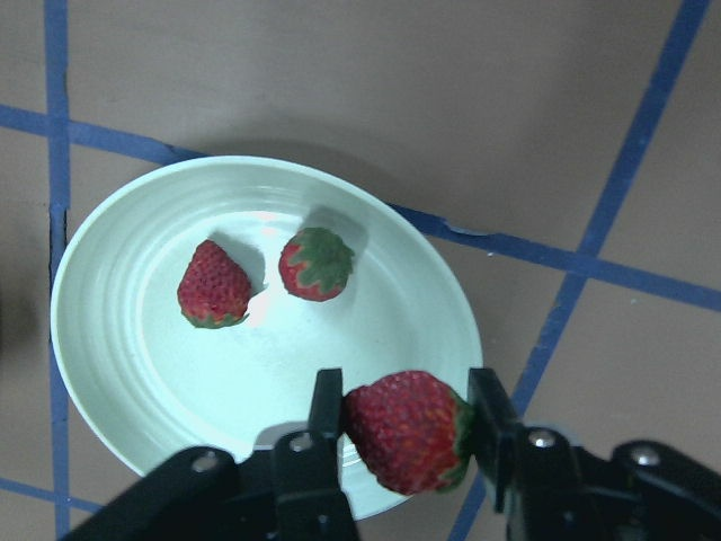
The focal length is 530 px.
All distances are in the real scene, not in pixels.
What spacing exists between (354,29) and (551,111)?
84 mm

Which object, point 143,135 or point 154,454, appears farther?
point 154,454

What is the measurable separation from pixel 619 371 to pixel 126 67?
260 mm

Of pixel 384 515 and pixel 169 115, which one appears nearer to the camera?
pixel 169 115

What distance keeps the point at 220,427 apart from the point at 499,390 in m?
0.191

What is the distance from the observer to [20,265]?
260 millimetres

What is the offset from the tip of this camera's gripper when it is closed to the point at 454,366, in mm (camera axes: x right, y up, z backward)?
(28, -6, -84)

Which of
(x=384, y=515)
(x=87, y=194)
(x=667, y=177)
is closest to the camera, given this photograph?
(x=667, y=177)

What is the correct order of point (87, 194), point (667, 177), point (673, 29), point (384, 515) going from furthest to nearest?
point (384, 515)
point (87, 194)
point (667, 177)
point (673, 29)

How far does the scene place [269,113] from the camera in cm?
21.8

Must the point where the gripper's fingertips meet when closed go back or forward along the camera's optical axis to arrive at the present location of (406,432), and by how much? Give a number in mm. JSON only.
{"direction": "back", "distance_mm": 31}

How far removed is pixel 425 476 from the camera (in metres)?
0.128

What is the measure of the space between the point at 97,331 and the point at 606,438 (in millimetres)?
260

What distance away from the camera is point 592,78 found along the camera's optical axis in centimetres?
20.2

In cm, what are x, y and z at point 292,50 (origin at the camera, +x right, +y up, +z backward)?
(-3.1, 8.6, -20.8)

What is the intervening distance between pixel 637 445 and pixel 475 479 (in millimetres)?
200

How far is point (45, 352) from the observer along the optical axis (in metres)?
0.281

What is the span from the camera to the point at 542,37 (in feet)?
0.650

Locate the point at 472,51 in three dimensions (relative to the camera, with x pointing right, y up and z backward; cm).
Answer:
(4.0, 8.4, -20.2)

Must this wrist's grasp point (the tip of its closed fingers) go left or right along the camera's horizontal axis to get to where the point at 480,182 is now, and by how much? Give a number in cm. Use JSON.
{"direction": "right", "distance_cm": 3.5}

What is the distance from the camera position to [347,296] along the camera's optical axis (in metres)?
0.244

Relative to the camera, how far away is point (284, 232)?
0.233m

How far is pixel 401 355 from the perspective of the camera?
0.831ft

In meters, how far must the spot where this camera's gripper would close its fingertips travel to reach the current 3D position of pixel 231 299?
0.102

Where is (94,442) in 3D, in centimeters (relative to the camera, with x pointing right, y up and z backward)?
(-16.0, -10.1, -30.5)

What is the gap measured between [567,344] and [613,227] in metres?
0.060
